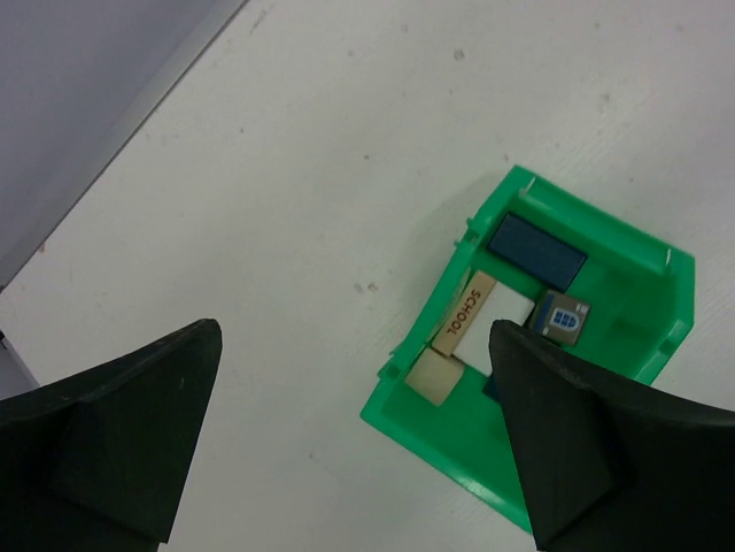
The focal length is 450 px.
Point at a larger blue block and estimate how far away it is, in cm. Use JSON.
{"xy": [549, 259], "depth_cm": 29.8}
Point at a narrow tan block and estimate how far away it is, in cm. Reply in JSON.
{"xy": [480, 284], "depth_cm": 29.8}
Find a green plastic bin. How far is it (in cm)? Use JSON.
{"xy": [636, 281], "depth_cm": 29.2}
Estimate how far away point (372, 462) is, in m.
0.350
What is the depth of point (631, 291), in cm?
30.1
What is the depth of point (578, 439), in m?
0.088
